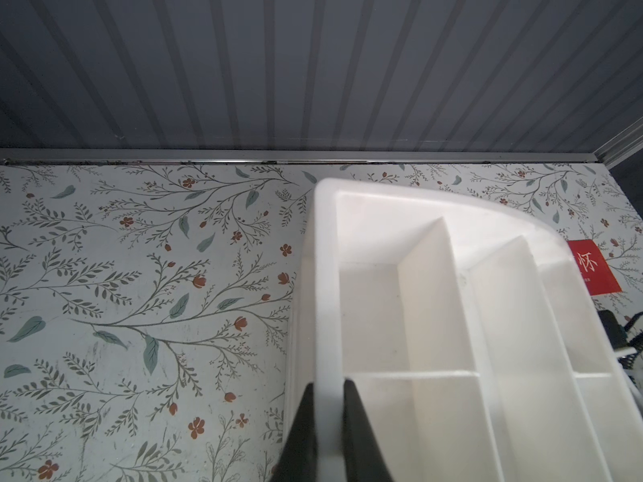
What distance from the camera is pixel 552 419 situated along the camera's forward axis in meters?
0.141

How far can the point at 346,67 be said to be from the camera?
368mm

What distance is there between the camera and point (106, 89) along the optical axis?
35.3 centimetres

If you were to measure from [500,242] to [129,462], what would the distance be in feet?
1.225

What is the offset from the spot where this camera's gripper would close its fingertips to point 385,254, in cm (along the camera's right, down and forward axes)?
(3.9, -4.2, 8.1)

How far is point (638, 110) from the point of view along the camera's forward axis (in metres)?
0.512

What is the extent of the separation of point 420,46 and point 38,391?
57.3 centimetres

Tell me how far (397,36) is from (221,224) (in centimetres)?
32.9

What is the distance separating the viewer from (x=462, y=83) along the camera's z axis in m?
0.413

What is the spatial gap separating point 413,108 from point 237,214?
12.78 inches

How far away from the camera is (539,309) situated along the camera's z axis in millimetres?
152

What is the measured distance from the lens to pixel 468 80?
40.9 centimetres

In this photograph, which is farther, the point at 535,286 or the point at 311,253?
the point at 535,286

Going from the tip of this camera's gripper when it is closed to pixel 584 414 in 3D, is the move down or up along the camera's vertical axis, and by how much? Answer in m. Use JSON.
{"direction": "down", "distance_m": 0.031}

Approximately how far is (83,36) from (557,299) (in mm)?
492

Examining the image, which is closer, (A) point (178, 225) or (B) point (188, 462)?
(B) point (188, 462)

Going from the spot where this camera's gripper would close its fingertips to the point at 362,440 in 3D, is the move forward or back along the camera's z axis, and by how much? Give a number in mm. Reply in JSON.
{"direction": "back", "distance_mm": 28}

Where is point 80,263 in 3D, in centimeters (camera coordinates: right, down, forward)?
(-29.3, 2.5, 33.5)

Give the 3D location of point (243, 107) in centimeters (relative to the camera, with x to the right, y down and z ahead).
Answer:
(-11.4, -18.4, 40.1)

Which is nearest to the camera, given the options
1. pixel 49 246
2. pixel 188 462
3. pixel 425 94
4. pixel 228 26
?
pixel 188 462

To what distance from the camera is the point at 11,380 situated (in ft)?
0.919

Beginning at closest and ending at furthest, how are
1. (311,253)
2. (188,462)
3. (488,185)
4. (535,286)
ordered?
(311,253) < (535,286) < (188,462) < (488,185)

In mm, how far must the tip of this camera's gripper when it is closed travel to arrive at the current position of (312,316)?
25

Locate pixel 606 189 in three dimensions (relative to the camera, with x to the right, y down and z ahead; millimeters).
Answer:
(590, -99, 543)

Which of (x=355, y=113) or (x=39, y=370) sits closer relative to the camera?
(x=39, y=370)

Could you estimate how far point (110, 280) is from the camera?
1.088 feet

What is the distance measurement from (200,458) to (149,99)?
0.414 meters
